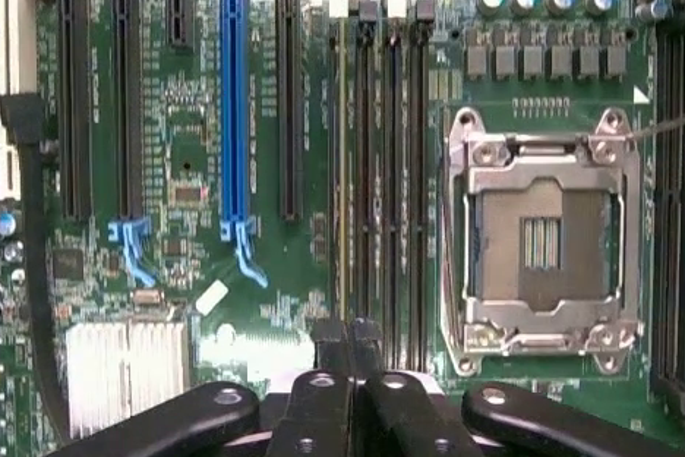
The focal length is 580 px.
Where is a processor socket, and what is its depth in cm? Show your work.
Pixel: (540, 213)
Edge pixels: (541, 135), (541, 353)
Apparent span = 353 - 135 = 218 px
Real span ≈ 8.2 cm
Depth = focal length * real span / apparent span = 580 * 8.2 / 218 = 21.8 cm
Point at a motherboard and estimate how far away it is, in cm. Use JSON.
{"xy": [352, 88], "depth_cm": 21.8}
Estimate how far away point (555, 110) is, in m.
0.219
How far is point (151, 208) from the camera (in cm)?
22.2
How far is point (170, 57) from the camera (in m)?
0.220
